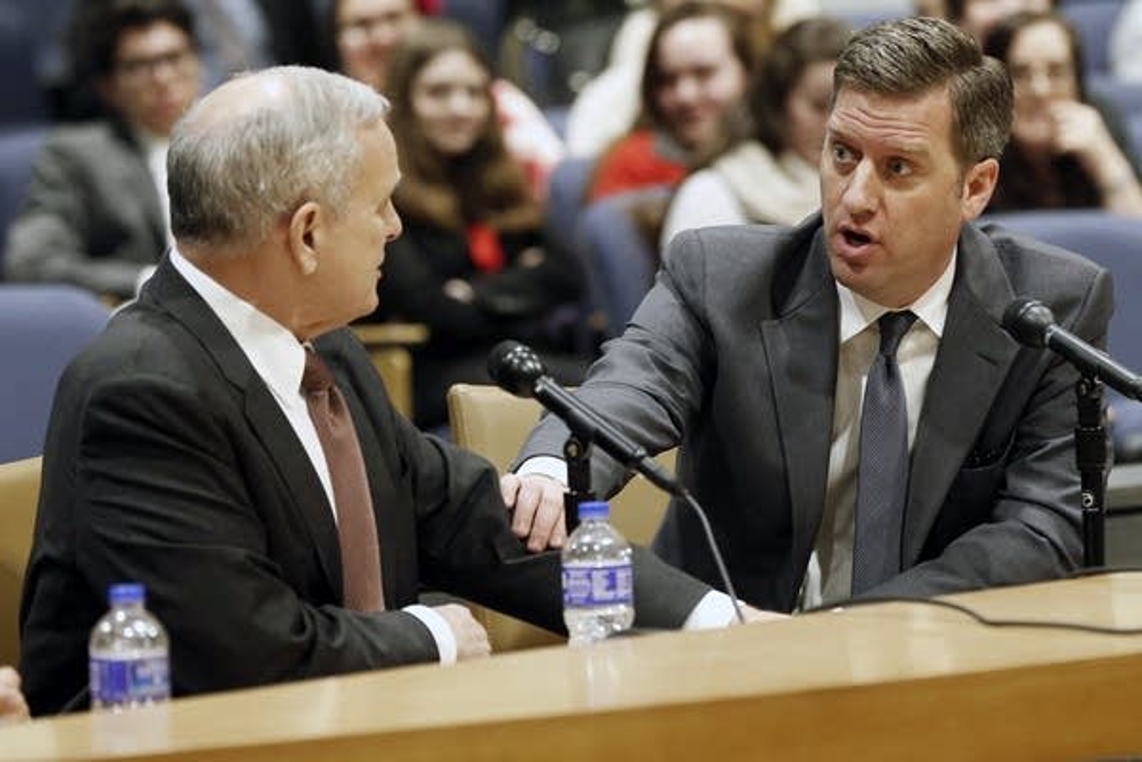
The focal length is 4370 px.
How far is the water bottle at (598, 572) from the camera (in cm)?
539.8
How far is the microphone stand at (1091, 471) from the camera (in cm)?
576.2
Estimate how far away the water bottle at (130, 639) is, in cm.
452.0
